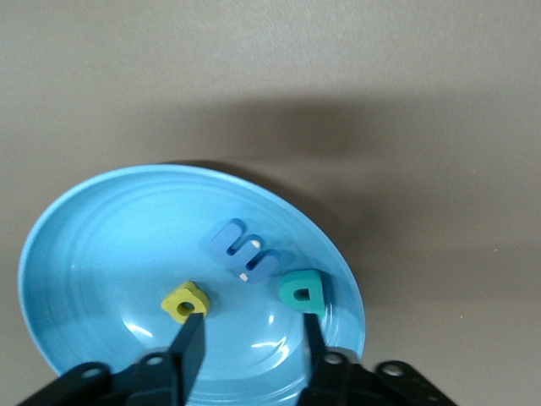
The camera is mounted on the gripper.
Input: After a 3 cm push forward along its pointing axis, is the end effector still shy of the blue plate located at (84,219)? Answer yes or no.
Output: no
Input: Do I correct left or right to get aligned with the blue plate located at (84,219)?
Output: left
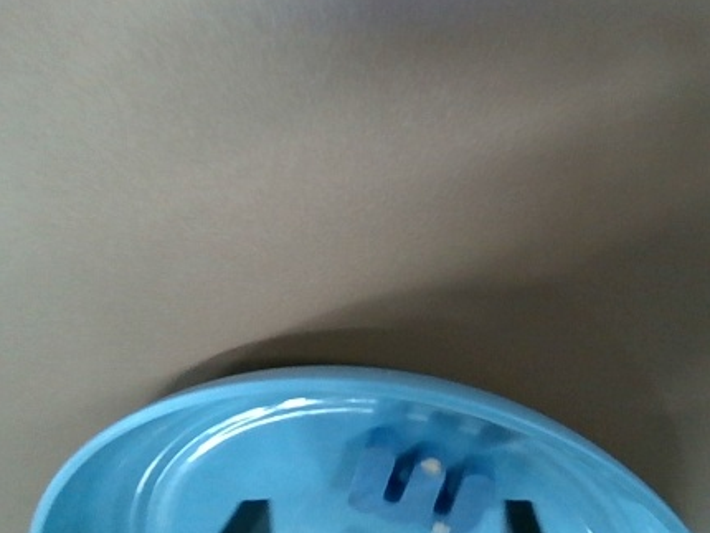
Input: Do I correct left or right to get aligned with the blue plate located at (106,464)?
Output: left
